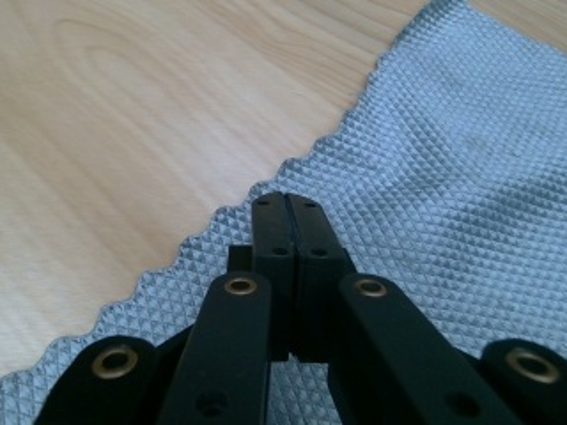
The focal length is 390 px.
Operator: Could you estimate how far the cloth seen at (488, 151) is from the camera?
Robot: The distance between the lens and the cloth seen at (488, 151) is 11.8 centimetres.
